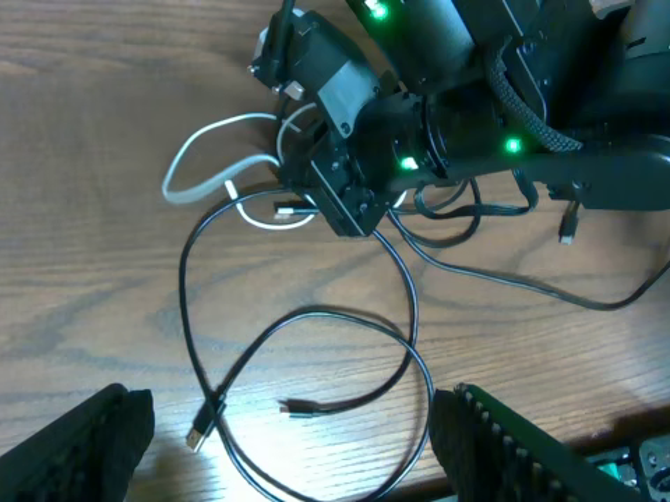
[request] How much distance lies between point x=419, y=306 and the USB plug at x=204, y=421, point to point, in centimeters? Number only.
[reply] 20.1
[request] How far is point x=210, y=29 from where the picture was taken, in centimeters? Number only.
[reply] 39.3
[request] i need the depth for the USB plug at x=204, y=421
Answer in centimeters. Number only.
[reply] 33.8
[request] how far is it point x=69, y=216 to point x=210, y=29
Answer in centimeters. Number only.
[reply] 20.3
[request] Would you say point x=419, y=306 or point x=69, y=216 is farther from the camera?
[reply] point x=419, y=306
